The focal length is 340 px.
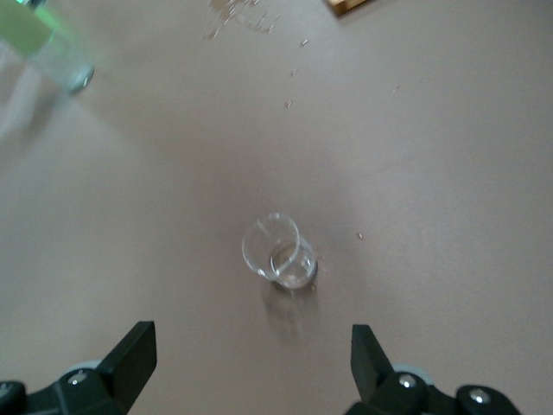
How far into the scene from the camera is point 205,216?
0.371 m

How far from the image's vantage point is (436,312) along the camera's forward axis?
24.8 centimetres

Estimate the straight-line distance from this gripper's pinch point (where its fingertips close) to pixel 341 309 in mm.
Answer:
130

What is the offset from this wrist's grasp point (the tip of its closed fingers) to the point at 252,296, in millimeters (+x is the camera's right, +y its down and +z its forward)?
(-13, 21, 145)

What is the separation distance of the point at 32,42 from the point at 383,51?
543 millimetres

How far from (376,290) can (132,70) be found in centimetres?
54.0

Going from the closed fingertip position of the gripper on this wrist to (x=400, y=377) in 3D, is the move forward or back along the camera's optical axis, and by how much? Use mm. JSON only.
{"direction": "back", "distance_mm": 57}

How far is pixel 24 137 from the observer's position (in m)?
0.608

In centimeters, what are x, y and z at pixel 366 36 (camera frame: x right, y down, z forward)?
(10.5, -20.6, 39.7)

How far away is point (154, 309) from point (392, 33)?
0.404 meters

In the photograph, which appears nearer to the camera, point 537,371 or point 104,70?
point 537,371

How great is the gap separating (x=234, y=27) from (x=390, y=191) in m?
0.376

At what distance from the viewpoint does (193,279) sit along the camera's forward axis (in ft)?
1.118

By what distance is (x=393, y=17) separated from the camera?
0.395 metres

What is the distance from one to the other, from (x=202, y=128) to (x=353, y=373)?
1.201 ft

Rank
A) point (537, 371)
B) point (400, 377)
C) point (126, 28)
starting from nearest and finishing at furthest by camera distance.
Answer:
point (400, 377) → point (537, 371) → point (126, 28)

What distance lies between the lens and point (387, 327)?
0.256m

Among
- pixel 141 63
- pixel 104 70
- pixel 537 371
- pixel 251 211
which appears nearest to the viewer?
pixel 537 371

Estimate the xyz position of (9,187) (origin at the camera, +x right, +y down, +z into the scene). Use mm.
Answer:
(-451, -36, 554)

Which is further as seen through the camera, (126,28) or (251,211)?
(126,28)

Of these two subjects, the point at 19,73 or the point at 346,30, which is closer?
the point at 346,30

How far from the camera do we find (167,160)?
43.5 centimetres

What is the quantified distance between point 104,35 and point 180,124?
386 millimetres

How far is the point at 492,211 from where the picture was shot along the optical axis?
26.3cm

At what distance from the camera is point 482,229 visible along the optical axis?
261 millimetres

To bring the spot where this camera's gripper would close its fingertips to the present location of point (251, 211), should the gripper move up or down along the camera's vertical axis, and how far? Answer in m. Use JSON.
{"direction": "up", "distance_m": 0.057}

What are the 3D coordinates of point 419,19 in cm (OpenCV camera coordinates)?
(16.1, -21.6, 37.8)
